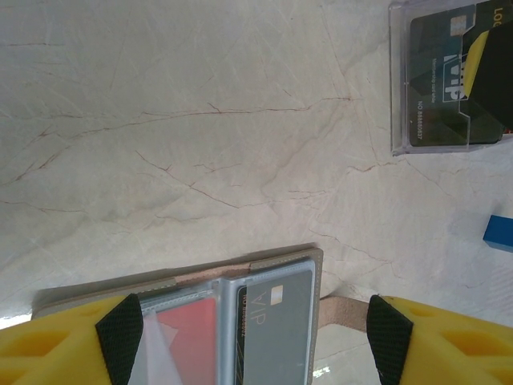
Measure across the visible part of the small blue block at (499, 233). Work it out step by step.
Actual size ≈ 3.9 cm
Edges: (496, 248), (503, 216)
Size in the image = √((503 - 496)² + (248 - 216)²) = 33 px
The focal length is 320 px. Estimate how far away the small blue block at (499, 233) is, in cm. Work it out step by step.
Depth = focal length · actual size / size in the image = 320 · 3.9 / 33 = 37.8 cm
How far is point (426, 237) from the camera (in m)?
0.290
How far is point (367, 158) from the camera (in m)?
0.226
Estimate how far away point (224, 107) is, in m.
0.159
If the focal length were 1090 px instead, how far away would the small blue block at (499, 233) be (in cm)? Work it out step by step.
Depth = focal length · actual size / size in the image = 1090 · 3.9 / 33 = 128.8 cm
